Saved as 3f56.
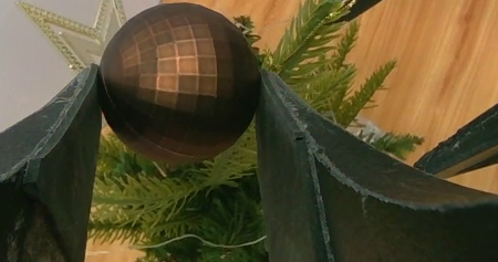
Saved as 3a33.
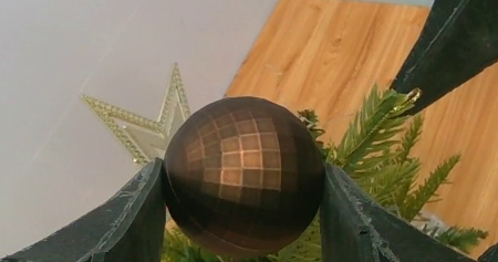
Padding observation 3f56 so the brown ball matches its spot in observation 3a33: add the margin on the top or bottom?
Top.
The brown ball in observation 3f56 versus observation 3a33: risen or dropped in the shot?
Risen.
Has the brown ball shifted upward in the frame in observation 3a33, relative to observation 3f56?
No.
